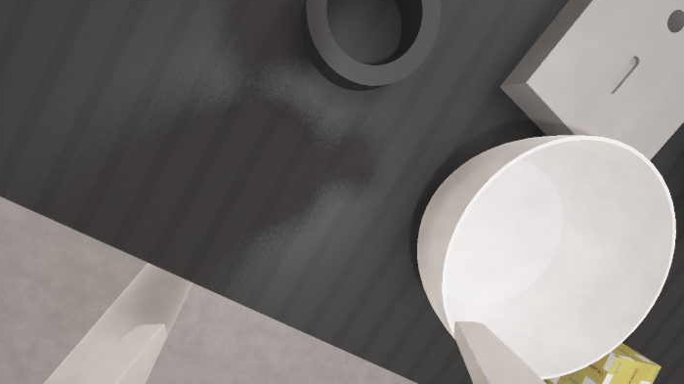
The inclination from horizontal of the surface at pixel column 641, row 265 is 88 deg.
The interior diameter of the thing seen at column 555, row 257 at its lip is 20.6 cm.
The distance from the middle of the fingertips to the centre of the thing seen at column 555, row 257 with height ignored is 23.3 cm.
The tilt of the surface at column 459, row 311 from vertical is 25 deg.
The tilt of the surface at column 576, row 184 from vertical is 22 deg.
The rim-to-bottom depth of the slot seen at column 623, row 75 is 0.4 cm.
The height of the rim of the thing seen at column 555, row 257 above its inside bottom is 9.9 cm.
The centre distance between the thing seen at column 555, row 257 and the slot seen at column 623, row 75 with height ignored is 18.1 cm.
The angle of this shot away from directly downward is 15 deg.
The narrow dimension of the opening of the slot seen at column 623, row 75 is 1.0 cm.
